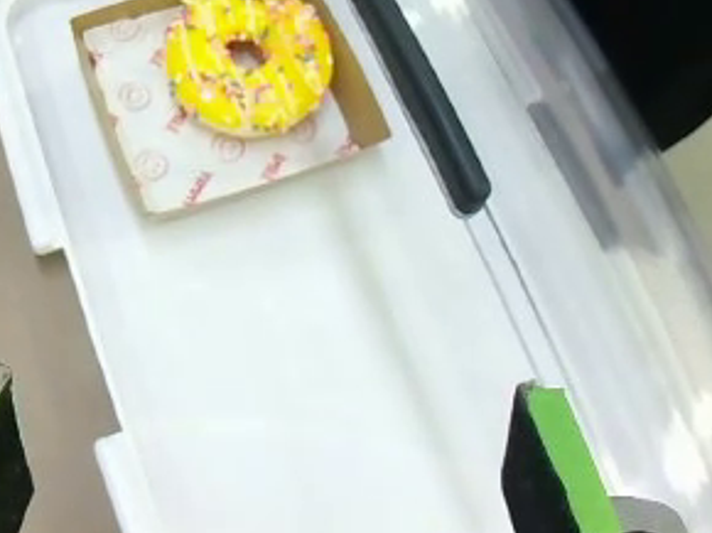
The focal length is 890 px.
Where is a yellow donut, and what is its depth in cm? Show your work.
Pixel: (249, 50)
Opposite edges: (165, 58), (330, 58)
Size in the image = 330 - 165 = 165 px
Real size ≈ 9.1 cm
Depth = focal length · real size / size in the image = 890 · 9.1 / 165 = 49.1 cm
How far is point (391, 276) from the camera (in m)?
0.472
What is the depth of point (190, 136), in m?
0.492
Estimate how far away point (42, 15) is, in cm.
50.8
